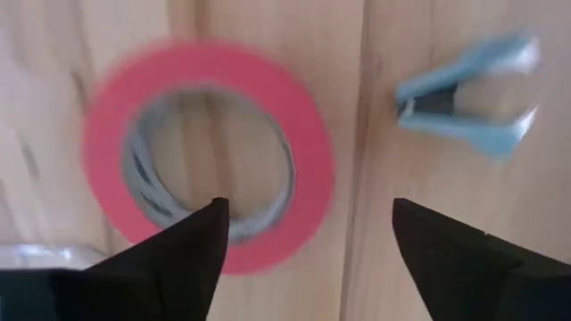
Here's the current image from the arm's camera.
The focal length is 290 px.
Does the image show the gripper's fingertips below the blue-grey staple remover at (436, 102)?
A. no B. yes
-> B.
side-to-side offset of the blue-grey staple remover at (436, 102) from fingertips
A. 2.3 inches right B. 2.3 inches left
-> A.
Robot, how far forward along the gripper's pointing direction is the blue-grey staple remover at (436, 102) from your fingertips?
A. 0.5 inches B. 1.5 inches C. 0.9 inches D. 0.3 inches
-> B.
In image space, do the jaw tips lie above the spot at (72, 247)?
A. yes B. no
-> A.
